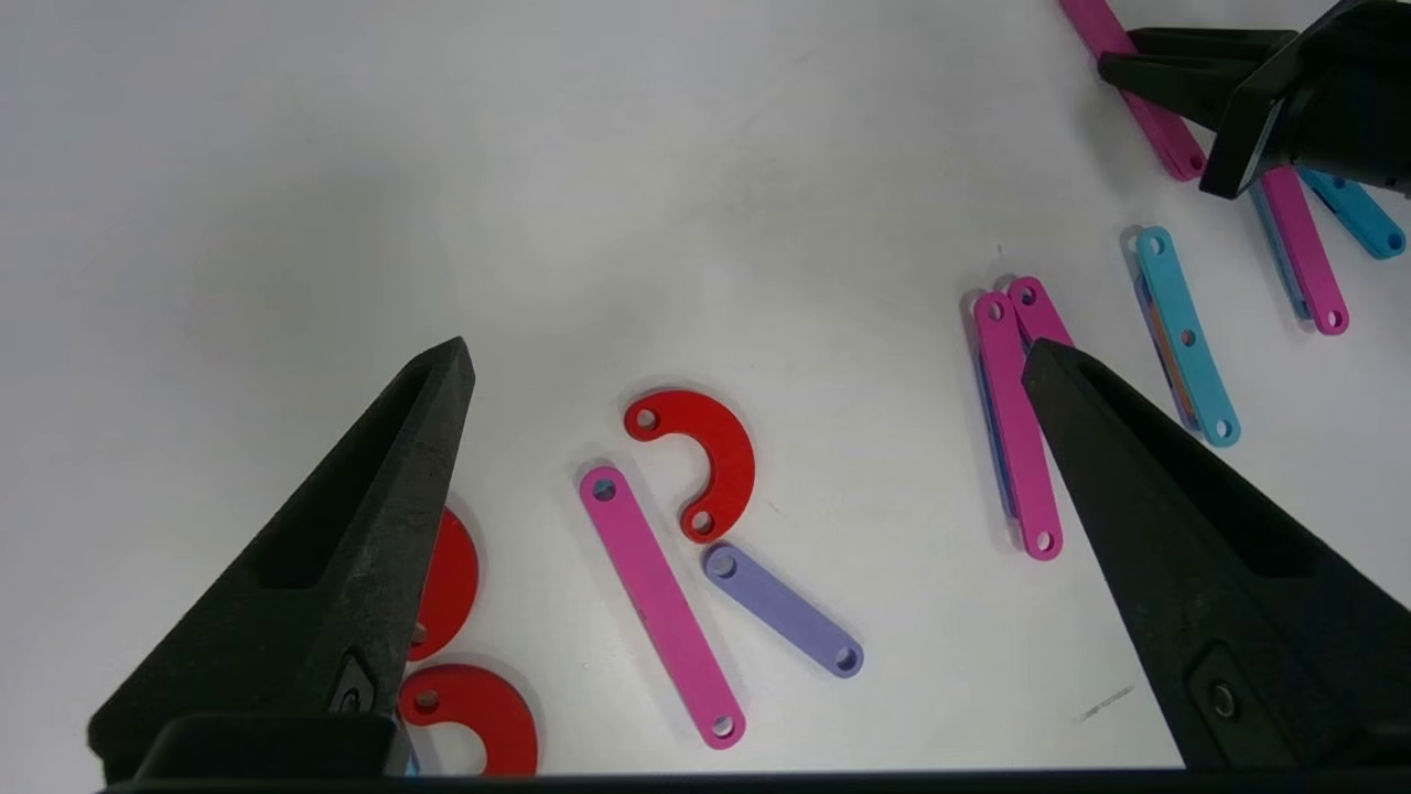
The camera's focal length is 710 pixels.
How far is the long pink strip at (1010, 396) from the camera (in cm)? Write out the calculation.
True size: about 12.9 cm
Edge pixels: (990, 294), (1044, 559)
Size in the image = sqrt((1044 - 990)^2 + (559 - 294)^2) = 270 px
Distance = focal length * true size / size in the image = 710 * 12.9 / 270 = 33.9 cm
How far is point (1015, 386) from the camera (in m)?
0.338
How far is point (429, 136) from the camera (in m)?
0.299
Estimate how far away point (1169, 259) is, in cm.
36.2
